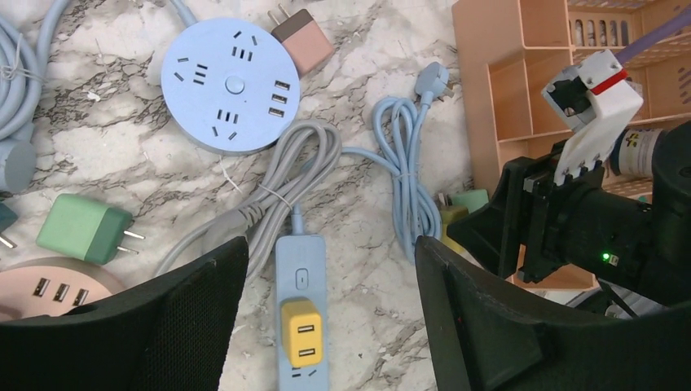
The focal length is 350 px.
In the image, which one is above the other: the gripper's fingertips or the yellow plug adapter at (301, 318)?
The gripper's fingertips

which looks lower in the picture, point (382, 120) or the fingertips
The fingertips

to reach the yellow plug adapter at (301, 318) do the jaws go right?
No

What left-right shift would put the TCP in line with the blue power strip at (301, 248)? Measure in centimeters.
left by 3.3

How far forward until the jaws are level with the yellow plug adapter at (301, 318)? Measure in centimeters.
1.9

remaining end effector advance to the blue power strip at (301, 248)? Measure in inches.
3.3

